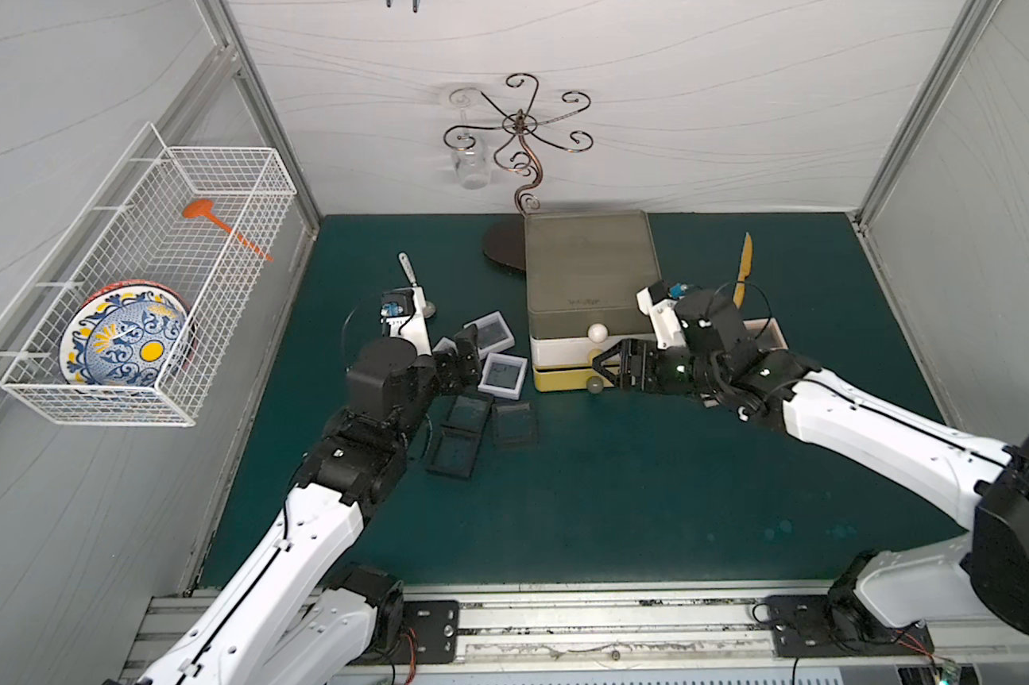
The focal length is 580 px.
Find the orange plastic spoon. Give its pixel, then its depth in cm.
(201, 208), 79.7 cm
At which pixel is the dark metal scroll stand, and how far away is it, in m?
(515, 154), 0.860 m
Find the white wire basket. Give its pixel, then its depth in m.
(141, 314), 0.636 m
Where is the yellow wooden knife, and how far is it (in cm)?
(747, 246), 119.0 cm
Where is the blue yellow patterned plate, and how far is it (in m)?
(134, 334), 0.639 m
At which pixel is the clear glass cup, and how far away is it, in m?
(472, 174), 1.055 m
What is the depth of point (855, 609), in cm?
66.2
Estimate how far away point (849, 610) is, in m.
0.66
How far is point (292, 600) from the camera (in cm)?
47.4
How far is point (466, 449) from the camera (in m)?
0.90
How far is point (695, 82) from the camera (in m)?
1.00
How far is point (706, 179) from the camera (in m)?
1.20
